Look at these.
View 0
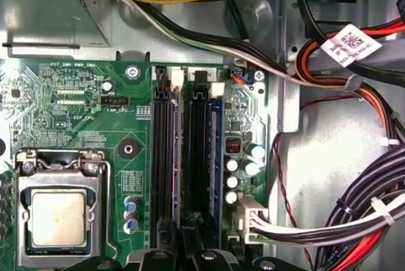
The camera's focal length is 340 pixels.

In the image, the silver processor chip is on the left.
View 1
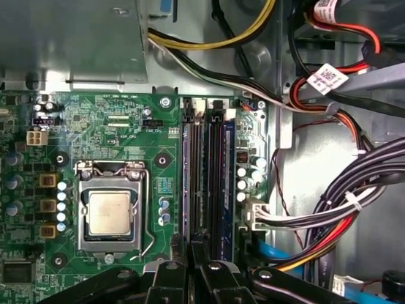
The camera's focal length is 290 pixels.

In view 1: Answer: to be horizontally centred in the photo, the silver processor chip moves right.
